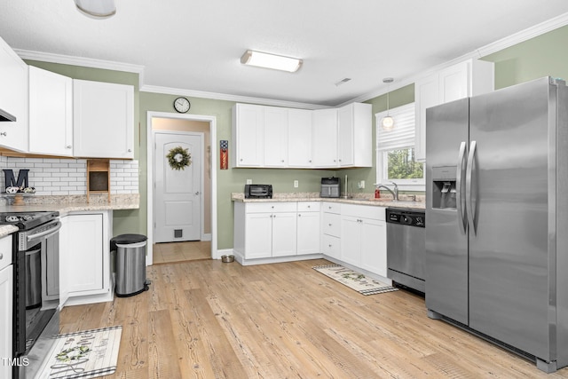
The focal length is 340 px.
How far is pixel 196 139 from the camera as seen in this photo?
6.77 meters

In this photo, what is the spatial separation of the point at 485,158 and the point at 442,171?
372 mm

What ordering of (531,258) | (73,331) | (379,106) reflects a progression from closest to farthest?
(531,258) → (73,331) → (379,106)

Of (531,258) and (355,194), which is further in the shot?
(355,194)

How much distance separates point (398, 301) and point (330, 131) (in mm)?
2906

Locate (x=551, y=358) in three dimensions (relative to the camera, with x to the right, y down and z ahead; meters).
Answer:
(1.59, 1.00, 2.04)

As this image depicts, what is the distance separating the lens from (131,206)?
11.2 ft

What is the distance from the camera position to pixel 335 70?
13.5 ft

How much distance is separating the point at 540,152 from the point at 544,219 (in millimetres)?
408

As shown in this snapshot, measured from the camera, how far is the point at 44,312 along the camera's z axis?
2.19 m

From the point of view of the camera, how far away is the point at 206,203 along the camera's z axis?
22.6ft

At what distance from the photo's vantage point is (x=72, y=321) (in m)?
2.81

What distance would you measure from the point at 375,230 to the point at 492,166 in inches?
67.6

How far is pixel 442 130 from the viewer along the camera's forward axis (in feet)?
8.95

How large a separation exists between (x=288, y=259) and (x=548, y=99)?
364cm

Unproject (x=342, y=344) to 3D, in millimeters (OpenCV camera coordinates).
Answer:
(411, 1098, 2424)

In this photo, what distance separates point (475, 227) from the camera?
8.03 ft

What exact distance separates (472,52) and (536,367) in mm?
2885

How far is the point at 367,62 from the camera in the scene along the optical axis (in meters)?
3.86

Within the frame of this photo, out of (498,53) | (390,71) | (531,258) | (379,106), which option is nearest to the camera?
(531,258)

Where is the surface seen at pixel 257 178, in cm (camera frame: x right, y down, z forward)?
(-42, -17, 544)

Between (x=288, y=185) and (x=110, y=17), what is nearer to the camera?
(x=110, y=17)
